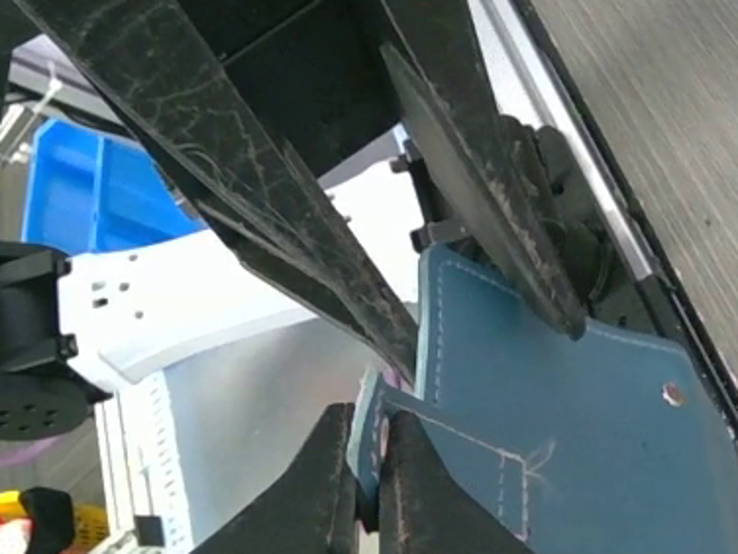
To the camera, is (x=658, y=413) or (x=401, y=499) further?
(x=658, y=413)

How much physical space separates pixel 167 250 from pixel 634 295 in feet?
0.860

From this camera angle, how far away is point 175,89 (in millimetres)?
156

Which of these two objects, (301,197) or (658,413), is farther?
(658,413)

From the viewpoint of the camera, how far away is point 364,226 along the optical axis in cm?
42.3

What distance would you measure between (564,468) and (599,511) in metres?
0.011

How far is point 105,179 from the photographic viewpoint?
758mm

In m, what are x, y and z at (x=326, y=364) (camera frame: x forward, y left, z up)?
(0.665, 0.033, -0.069)

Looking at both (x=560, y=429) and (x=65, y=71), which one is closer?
(x=560, y=429)

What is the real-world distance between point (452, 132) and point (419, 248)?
247mm

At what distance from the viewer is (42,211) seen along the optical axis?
33.07 inches

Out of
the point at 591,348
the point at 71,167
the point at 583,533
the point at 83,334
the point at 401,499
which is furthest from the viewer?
the point at 71,167

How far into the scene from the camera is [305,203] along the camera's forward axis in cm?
16.7

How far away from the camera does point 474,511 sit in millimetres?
92

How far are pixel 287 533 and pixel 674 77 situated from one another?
491mm

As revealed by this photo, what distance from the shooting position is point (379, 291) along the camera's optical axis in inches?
6.74

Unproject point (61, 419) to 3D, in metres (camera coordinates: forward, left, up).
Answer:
(0.426, 0.154, -0.072)

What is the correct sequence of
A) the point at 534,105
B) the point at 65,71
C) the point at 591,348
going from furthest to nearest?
the point at 65,71, the point at 534,105, the point at 591,348

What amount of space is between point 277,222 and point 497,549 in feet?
0.313

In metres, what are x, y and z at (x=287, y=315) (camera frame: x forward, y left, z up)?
(0.435, 0.041, -0.020)

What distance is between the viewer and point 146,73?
15.3 centimetres

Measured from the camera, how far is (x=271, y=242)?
171mm

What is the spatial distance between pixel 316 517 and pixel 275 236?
8.6 cm
